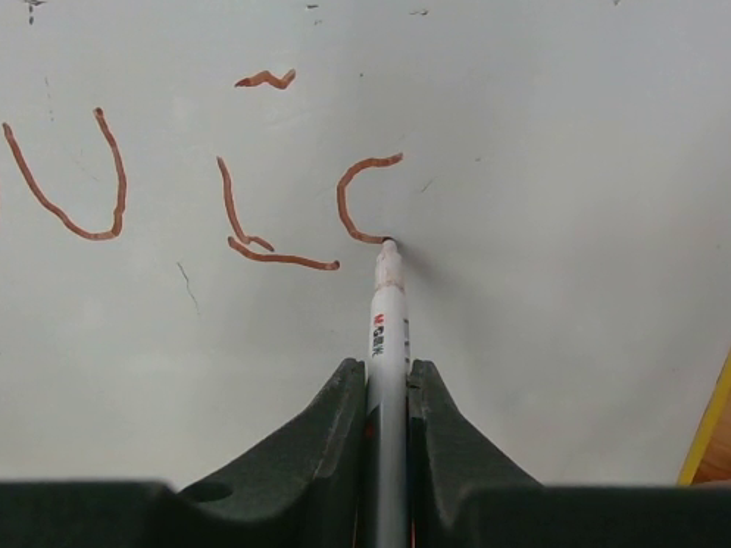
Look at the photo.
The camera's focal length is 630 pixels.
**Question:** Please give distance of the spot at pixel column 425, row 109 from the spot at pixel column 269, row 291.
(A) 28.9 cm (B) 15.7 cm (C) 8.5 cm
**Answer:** (C) 8.5 cm

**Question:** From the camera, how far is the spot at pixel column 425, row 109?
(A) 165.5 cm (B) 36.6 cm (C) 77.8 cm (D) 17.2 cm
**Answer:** (D) 17.2 cm

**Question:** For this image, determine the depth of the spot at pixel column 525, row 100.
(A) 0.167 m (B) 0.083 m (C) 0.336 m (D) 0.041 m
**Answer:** (A) 0.167 m

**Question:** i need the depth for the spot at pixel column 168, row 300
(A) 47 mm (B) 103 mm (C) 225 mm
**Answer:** (C) 225 mm

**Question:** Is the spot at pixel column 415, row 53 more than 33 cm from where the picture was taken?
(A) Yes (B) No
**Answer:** (B) No

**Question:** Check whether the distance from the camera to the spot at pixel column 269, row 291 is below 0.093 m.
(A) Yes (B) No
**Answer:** (B) No

